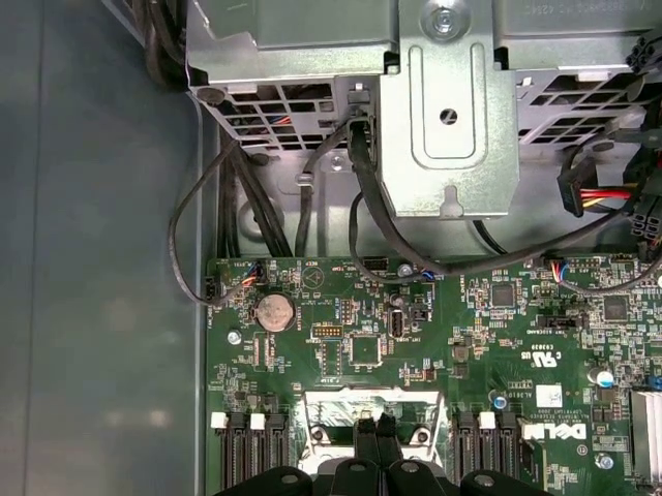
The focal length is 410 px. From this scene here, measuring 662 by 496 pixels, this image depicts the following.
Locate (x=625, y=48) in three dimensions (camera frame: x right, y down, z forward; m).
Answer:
(0.105, -0.073, 0.144)

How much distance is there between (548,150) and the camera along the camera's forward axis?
233 millimetres

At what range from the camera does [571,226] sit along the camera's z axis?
0.757 ft

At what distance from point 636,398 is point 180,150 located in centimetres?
26.2

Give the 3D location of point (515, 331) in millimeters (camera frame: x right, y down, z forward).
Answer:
(99, 41, 217)

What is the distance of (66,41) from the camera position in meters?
0.127

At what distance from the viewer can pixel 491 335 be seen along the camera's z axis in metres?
0.218

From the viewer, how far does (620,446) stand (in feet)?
0.691

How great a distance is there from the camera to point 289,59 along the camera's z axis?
15.1cm

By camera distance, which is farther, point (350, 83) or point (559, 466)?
point (559, 466)

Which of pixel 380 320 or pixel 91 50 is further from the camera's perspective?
pixel 380 320

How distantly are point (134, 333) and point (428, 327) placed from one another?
0.143 meters

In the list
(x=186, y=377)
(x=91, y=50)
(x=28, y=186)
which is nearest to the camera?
(x=28, y=186)

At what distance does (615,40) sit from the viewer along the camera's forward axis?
0.144m

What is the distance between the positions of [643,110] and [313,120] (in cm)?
14.7

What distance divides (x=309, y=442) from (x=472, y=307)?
0.113m

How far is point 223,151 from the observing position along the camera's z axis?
0.217 meters
